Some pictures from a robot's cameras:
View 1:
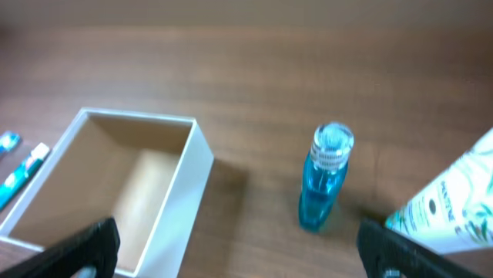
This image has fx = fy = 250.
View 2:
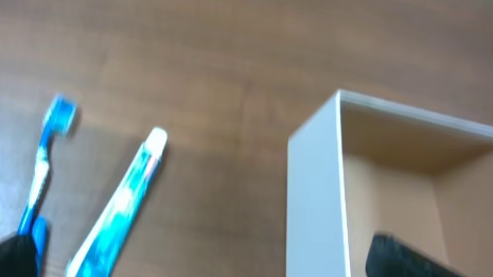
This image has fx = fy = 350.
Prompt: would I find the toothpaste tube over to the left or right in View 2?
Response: left

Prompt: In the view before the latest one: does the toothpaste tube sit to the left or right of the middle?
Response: right

